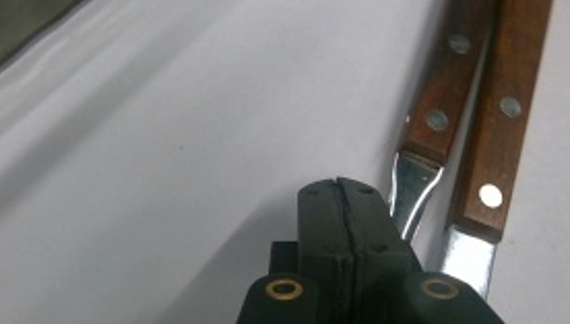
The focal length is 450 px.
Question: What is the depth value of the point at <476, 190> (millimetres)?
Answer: Roughly 111 millimetres

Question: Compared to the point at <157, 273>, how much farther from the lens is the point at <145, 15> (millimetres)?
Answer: Roughly 29 millimetres

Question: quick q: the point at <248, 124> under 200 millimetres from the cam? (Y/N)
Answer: Y

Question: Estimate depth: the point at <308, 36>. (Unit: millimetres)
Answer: Roughly 136 millimetres

